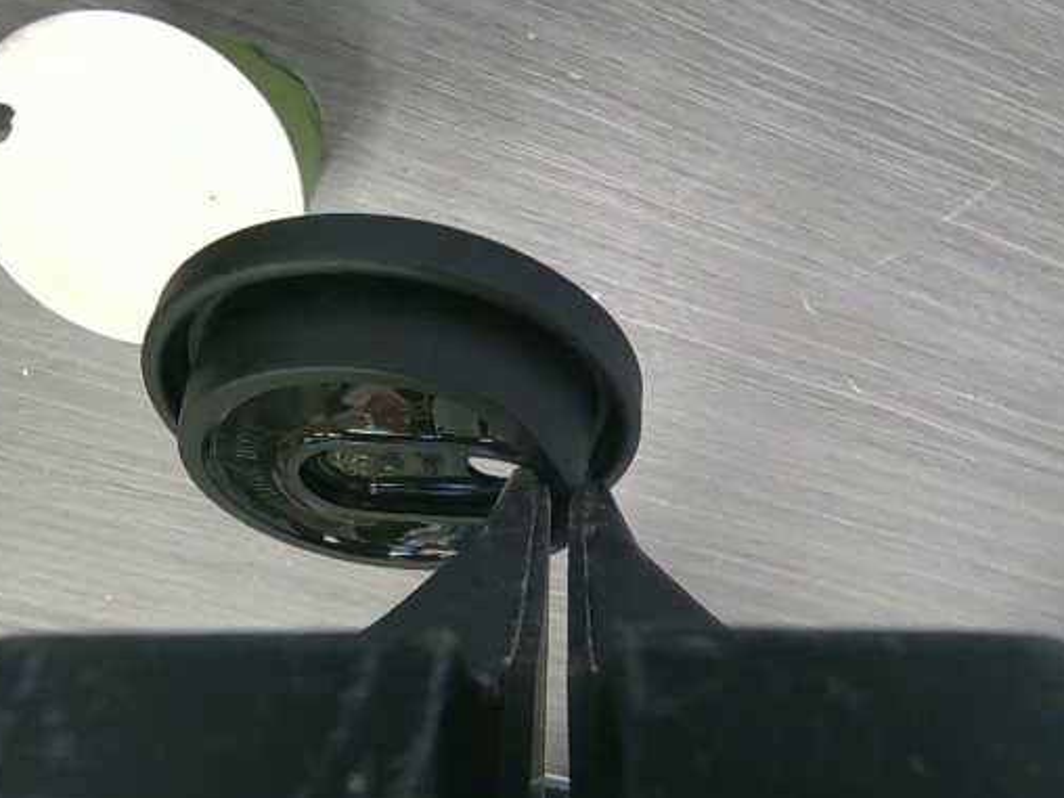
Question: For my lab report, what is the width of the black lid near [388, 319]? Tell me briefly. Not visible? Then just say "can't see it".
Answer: Best guess: 8.2 centimeters.

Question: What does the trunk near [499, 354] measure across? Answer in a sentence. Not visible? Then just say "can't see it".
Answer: can't see it

